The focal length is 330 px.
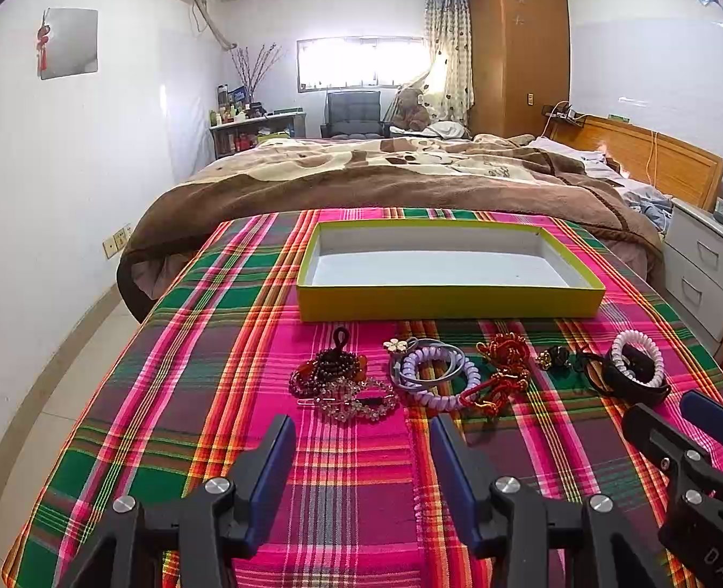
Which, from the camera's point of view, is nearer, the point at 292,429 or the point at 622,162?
the point at 292,429

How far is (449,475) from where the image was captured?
8.5cm

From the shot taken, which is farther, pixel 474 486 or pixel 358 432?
pixel 358 432

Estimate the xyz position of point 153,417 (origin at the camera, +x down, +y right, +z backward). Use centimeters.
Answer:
(7.9, -14.3, -18.1)

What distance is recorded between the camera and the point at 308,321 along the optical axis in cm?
26.8

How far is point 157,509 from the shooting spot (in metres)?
0.059

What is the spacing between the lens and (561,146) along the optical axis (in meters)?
1.604

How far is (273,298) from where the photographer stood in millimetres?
303

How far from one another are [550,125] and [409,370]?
2521 mm

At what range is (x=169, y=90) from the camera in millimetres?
1639

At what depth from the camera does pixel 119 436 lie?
0.165 metres

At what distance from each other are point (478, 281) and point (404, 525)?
0.800 feet

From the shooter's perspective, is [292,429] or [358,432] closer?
[292,429]

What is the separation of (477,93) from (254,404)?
3.021 m

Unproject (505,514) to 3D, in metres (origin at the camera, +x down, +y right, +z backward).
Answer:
(0.052, 0.035, -0.062)

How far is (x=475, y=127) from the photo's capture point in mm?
2512

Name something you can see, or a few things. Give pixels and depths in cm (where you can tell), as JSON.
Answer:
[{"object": "dark bead strand", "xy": [329, 372]}, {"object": "lilac coil bracelet", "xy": [436, 377]}, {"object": "crystal bracelet", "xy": [353, 401]}, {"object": "red knotted cord", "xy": [501, 374]}, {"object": "yellow box", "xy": [447, 299], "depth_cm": 25.4}]

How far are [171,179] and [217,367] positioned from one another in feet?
7.021
